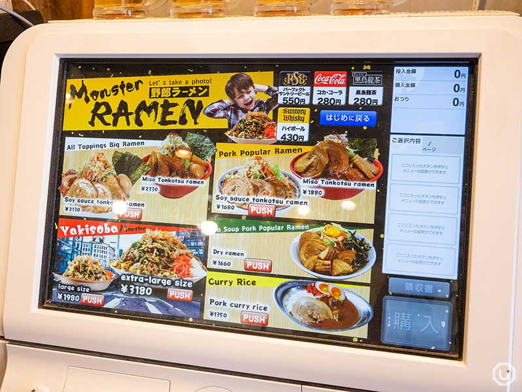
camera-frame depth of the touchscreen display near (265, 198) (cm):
91.7
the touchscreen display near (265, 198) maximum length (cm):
61.0
